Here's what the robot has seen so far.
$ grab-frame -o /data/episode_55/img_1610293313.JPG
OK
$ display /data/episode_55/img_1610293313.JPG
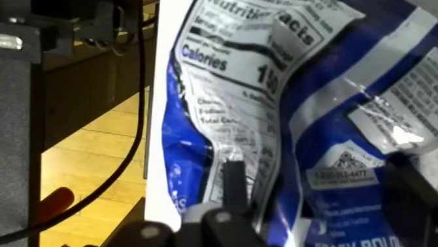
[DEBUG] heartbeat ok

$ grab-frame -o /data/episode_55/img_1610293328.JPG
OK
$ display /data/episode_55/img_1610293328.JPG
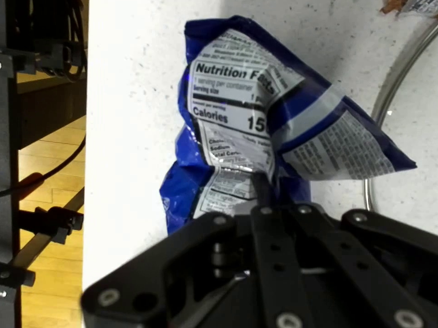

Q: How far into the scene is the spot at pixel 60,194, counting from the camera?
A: About 1226 mm.
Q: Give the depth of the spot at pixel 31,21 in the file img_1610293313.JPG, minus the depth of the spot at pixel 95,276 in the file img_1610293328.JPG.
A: -63 mm.
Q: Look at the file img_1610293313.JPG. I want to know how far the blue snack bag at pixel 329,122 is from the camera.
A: About 154 mm.
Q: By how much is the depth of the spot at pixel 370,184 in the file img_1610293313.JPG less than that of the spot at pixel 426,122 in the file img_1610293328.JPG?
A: 96 mm.
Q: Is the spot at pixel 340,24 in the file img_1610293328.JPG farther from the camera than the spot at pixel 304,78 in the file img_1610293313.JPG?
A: Yes.
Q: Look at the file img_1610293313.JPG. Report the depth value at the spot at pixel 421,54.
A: About 144 mm.
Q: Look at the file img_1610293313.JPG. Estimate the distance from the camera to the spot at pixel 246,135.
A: About 152 mm.
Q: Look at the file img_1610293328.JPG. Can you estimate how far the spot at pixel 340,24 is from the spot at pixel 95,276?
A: About 278 mm.
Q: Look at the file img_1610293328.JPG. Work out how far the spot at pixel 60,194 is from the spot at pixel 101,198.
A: About 1086 mm.
